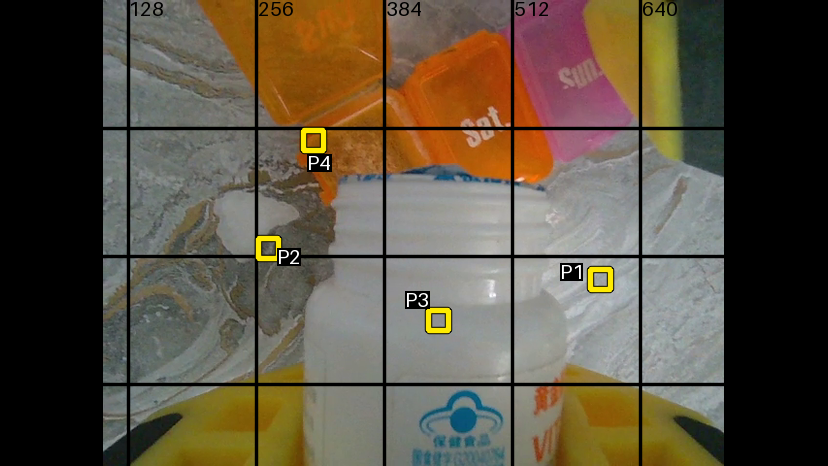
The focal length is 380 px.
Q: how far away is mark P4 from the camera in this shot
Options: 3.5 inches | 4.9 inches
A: 3.5 inches
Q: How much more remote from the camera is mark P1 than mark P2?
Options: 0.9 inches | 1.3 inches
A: 1.3 inches
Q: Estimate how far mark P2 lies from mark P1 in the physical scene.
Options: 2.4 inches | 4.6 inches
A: 4.6 inches
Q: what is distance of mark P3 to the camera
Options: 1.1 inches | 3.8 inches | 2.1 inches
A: 2.1 inches
